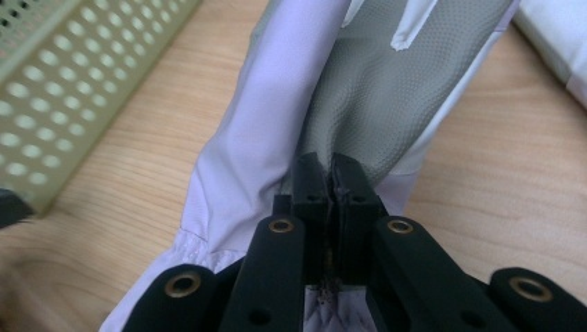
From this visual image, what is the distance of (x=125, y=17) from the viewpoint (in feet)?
0.82

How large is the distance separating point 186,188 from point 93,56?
0.434 ft

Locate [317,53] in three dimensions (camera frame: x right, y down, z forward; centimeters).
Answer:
(0.8, -3.6, 9.7)

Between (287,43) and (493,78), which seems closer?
(287,43)

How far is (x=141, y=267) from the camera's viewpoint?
7.61 inches

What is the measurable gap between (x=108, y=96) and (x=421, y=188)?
10.07 inches

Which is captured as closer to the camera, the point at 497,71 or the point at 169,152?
the point at 497,71

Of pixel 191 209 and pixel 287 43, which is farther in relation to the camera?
pixel 191 209

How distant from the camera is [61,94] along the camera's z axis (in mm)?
221

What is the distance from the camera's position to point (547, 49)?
0.576 feet

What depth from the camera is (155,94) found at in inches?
10.60

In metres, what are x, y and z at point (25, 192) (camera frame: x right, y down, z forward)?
(-0.194, 0.020, 0.217)

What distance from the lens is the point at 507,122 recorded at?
181mm

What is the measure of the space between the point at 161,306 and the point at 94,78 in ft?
0.83

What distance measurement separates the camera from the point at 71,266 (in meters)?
0.20

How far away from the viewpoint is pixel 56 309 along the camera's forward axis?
193 mm

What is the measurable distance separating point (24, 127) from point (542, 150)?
1.074ft
